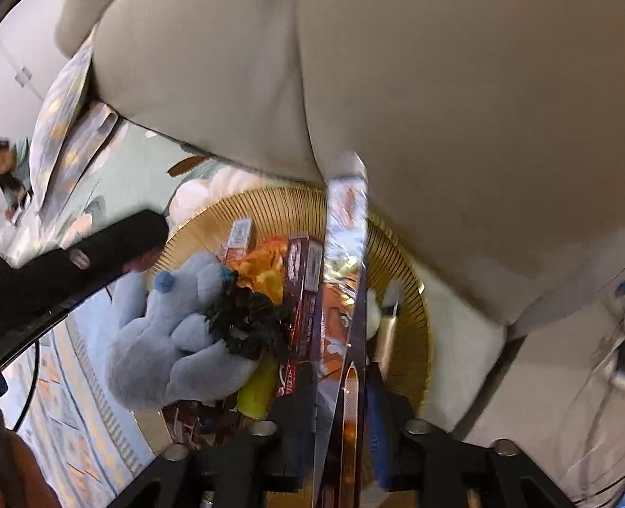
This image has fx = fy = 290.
Operator: Is the surface at x=561, y=389 or the surface at x=565, y=151 the nearer one?
Robot: Of the surface at x=561, y=389 and the surface at x=565, y=151, the shallower in depth is the surface at x=565, y=151.
Operator: From where this photo was taken, how far away is the surface at x=290, y=207?
Robot: The depth of the surface at x=290, y=207 is 11.5 in.
Operator: Which sits closer to the camera, the surface at x=88, y=326 or the surface at x=563, y=215, in this frame?
Robot: Between the surface at x=88, y=326 and the surface at x=563, y=215, the lens is nearest to the surface at x=563, y=215.
